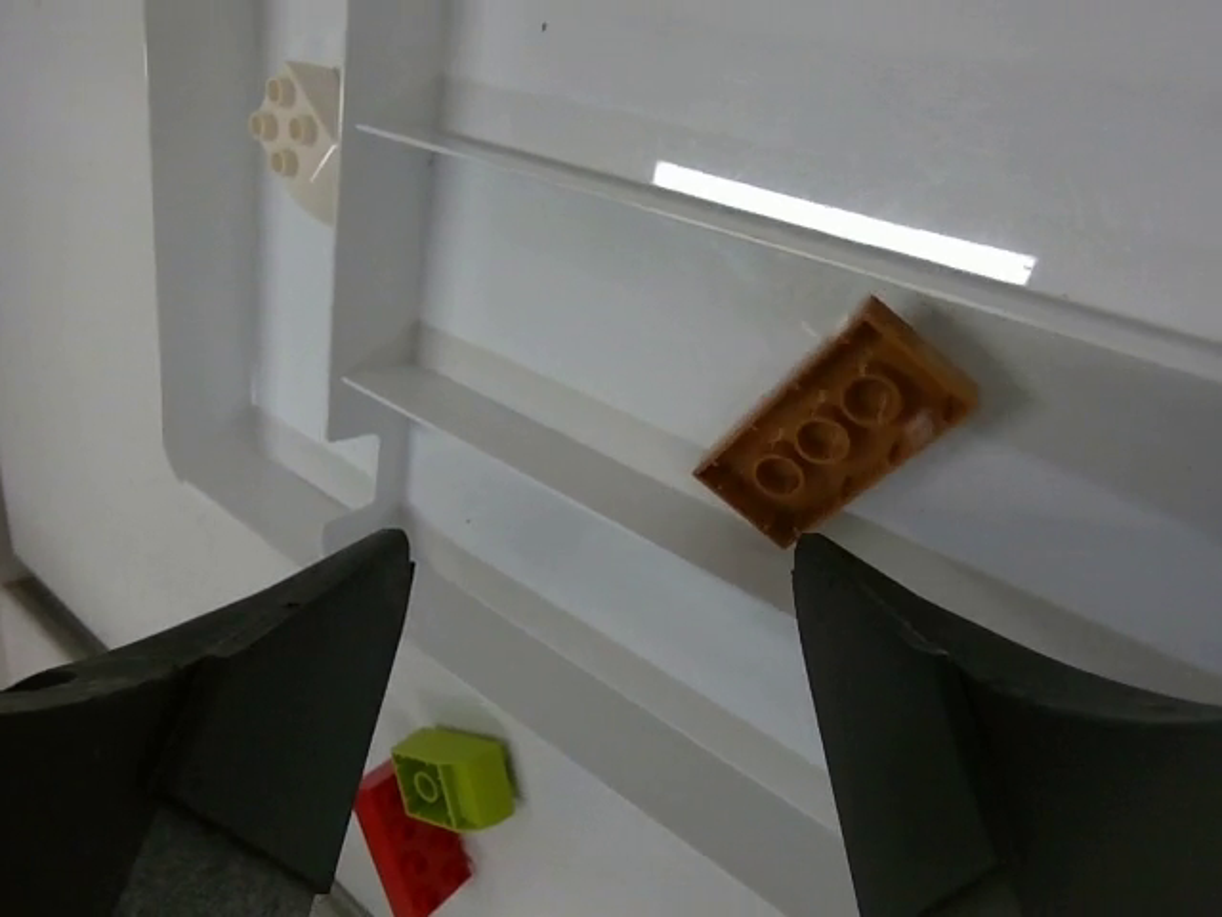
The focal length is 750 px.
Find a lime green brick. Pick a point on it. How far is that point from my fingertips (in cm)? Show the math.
Where the fingertips would meet: at (598, 549), depth ~ 14.9 cm
Lime green brick: at (455, 784), depth ~ 29.8 cm
Ahead = object depth - fingertip depth = 29.8 - 14.9 = 14.9 cm
Right of the fingertips ~ -6.3 cm
Down from the fingertips ~ 11.3 cm
Total distance = sqrt(ahead**2 + right**2 + down**2) = sqrt(14.9**2 + (-6.3)**2 + 11.3**2) = 19.7 cm
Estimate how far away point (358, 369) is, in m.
0.255
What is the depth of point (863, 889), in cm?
10.1
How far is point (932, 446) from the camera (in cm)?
17.9
